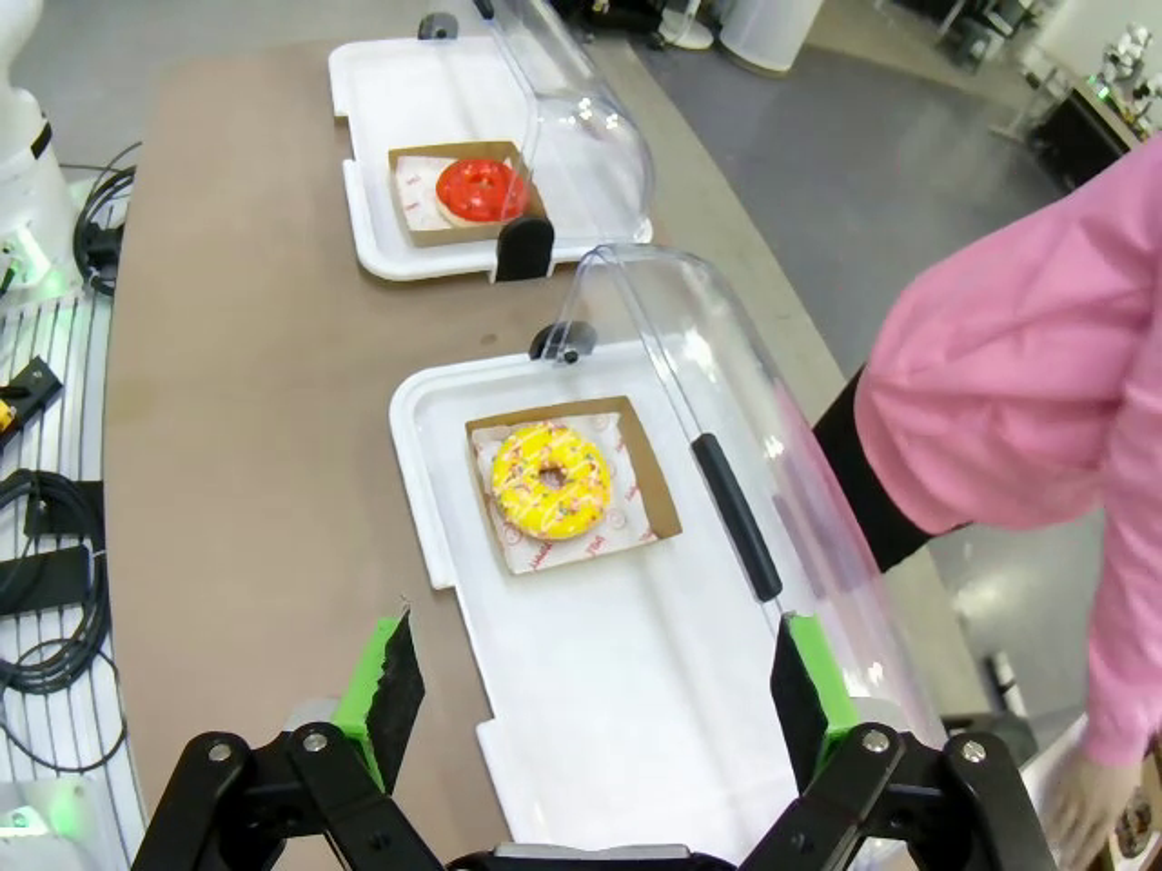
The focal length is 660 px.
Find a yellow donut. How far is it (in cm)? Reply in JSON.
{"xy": [551, 476], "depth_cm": 50.0}
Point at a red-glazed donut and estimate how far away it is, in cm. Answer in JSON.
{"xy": [474, 185], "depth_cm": 63.0}
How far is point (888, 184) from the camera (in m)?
2.683
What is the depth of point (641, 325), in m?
0.394
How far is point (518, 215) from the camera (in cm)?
63.4
